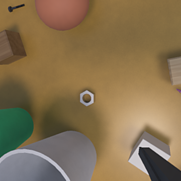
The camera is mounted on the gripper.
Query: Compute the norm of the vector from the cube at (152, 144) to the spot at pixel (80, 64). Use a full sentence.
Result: The distance of the cube at (152, 144) from the spot at pixel (80, 64) is about 4.6 inches.
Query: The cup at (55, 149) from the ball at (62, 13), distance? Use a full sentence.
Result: The cup at (55, 149) and the ball at (62, 13) sit about 5.0 inches from each other.
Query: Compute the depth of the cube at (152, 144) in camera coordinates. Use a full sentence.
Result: The cube at (152, 144) appears at a camera distance of 8.9 inches.
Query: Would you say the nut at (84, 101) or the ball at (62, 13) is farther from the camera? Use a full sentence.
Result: Seen from the camera, of the nut at (84, 101) and the ball at (62, 13) the further one is the nut.
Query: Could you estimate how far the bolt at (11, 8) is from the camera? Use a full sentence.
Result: The camera sees the bolt at (11, 8) at a depth of 11.0 inches.
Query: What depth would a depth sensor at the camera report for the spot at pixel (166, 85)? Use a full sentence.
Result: The distance between the lens and the spot at pixel (166, 85) is 9.6 inches.
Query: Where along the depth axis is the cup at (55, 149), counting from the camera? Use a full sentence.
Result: The camera is separated from the cup at (55, 149) by 7.7 inches.
